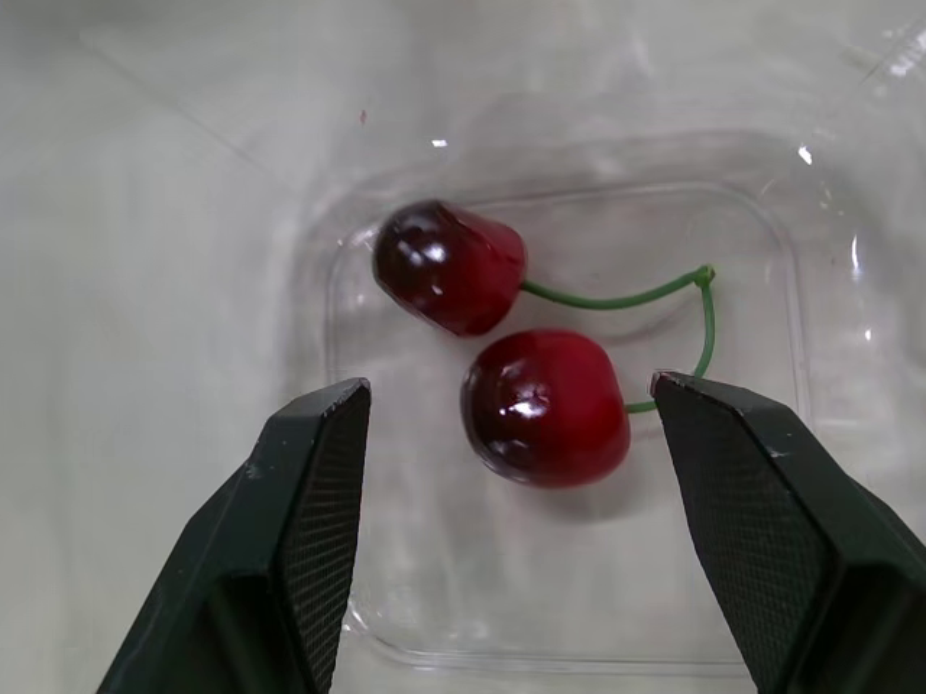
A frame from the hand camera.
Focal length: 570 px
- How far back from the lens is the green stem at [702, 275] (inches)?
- About 4.7 inches from the camera.
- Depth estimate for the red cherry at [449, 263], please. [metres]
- 0.111 metres or so.
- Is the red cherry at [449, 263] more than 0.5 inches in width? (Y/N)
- Y.
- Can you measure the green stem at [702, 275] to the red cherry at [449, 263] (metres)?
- My estimate is 0.053 metres.
